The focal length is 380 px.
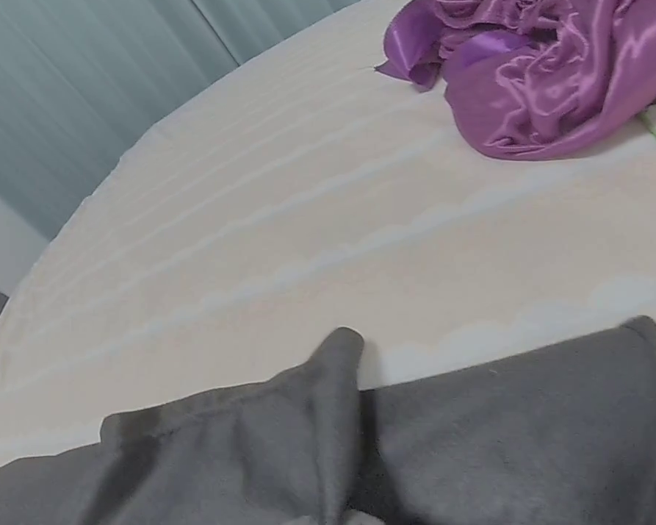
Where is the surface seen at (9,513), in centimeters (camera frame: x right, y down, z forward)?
(-20.7, 15.3, 16.3)

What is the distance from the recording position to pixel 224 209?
0.324 meters

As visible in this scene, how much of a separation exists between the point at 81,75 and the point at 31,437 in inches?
69.54

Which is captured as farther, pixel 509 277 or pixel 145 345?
pixel 145 345

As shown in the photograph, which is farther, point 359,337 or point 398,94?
point 398,94

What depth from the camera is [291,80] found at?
0.570m

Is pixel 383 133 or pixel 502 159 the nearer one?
pixel 502 159

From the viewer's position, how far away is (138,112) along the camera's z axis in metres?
1.581

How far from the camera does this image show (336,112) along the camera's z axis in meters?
0.358

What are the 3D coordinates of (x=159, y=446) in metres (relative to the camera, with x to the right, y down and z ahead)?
(-0.076, 0.080, 0.147)

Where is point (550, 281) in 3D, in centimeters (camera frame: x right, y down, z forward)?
(8.2, 0.5, 12.9)

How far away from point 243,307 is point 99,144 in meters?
1.925

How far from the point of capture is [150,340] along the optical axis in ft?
0.781

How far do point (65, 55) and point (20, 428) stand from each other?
69.14 inches

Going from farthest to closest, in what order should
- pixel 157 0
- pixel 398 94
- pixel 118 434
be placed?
pixel 157 0 → pixel 398 94 → pixel 118 434

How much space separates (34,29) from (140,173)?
1.346 meters

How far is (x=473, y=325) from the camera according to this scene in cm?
13.2

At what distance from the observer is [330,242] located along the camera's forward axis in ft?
0.694

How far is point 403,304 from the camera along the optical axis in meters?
0.156

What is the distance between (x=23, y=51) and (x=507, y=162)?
6.694 ft

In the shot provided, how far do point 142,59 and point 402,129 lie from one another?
1609 millimetres

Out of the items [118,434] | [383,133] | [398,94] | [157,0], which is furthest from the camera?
[157,0]

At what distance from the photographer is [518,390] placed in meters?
0.091
